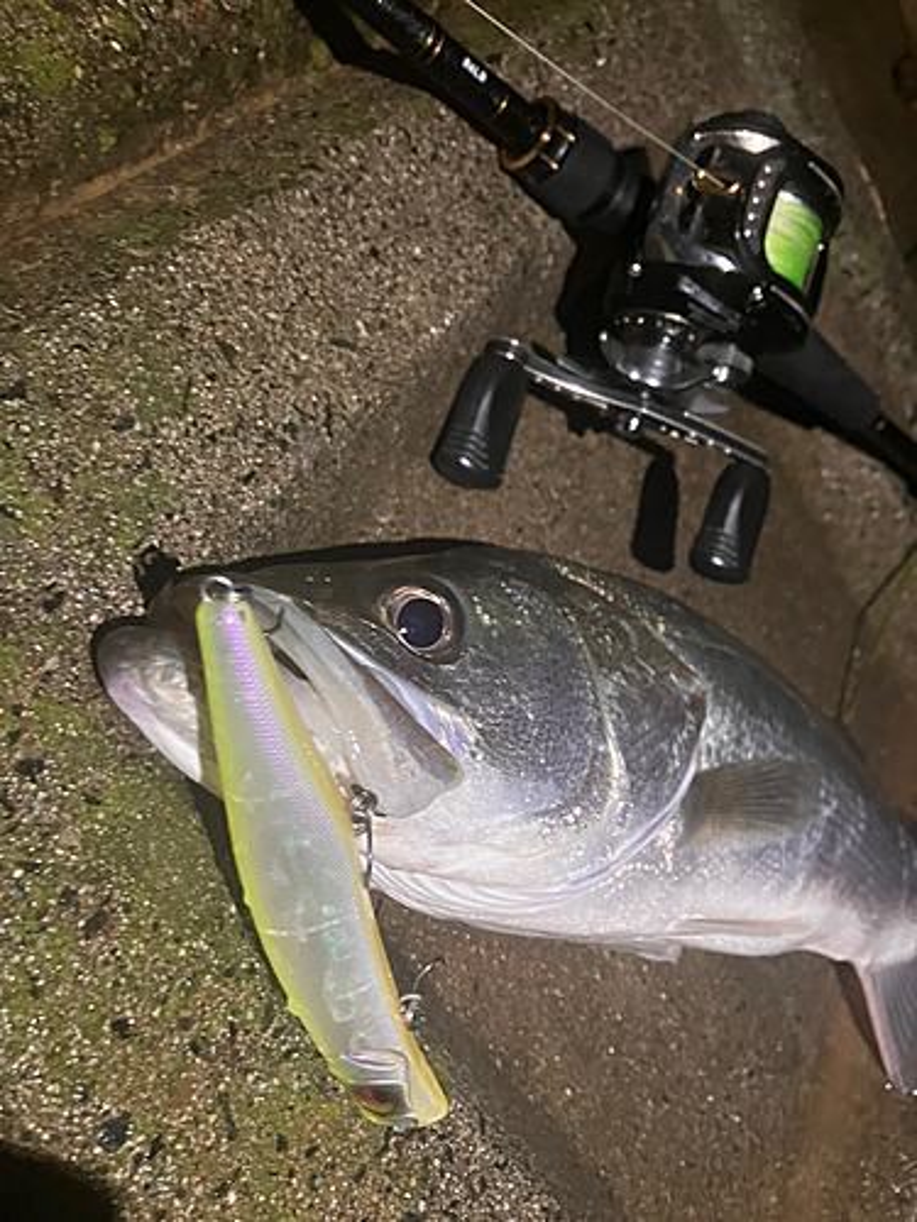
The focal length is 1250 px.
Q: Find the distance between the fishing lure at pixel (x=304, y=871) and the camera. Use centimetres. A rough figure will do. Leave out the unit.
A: 27
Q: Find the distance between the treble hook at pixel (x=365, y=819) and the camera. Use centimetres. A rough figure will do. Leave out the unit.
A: 28
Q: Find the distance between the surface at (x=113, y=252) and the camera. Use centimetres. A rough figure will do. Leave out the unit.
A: 33
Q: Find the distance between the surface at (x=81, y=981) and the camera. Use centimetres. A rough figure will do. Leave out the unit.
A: 29
